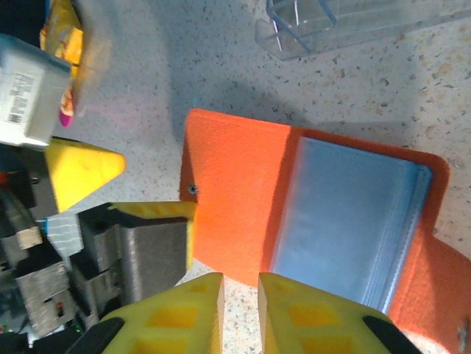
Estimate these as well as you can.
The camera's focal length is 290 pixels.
Say the move that gets the fingers lined up with the snack packet. Answer in inches. Return JSON. Positive means right and down.
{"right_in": -9.4, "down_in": -3.0}

how far till the fingertips are even with the snack packet
Answer in inches. Return JSON.
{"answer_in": 14.2}

